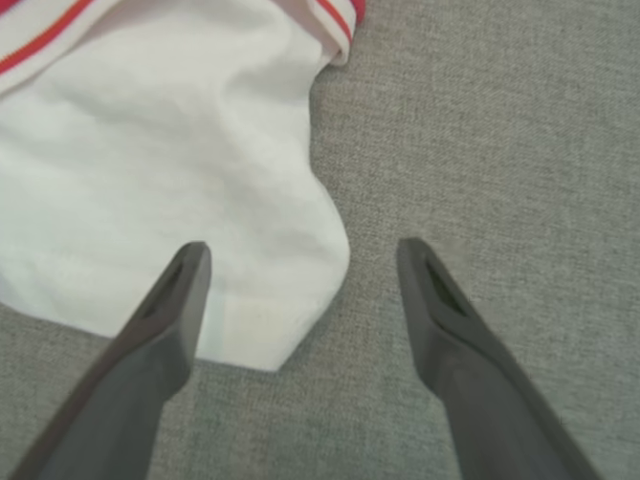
Operator: Given 0.2 m, is pixel x=222, y=150 nearer the camera than that? (Y/N)
Robot: Y
Operator: I'm trying to figure out if pixel x=45, y=242 or pixel x=440, y=30 is closer to the camera. Which?
Robot: pixel x=45, y=242
Operator: Tell me the distance from the viewpoint to pixel x=394, y=90. I need it in metres.
Robot: 0.145
Operator: How far does pixel x=558, y=222 lie from the point of view of this shot, in metres?
Robot: 0.141
Operator: At what distance from the camera does pixel x=38, y=335 appear, in metres?
Robot: 0.129
Operator: How far off is pixel x=277, y=155 from whoever took this picture, in metres?
Robot: 0.112
Operator: how far is pixel x=38, y=335 from pixel x=394, y=90 in real life
I need it in metres.
Robot: 0.127
